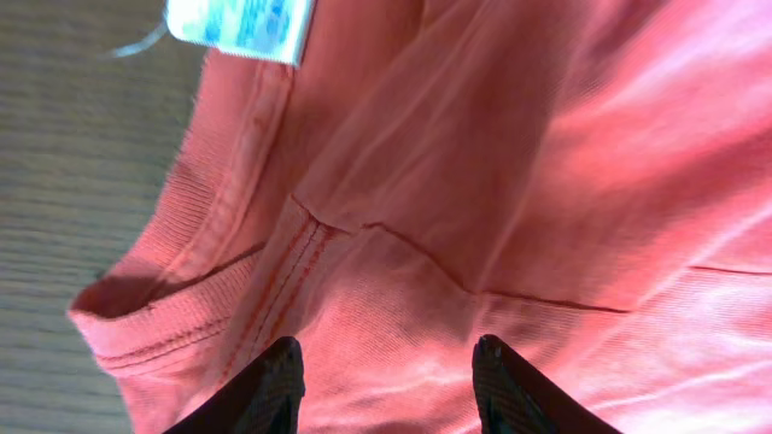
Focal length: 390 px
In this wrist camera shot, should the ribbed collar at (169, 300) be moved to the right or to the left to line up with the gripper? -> right
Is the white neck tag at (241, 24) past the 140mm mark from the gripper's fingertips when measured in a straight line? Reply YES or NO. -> NO
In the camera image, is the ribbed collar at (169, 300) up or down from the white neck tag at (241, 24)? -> down
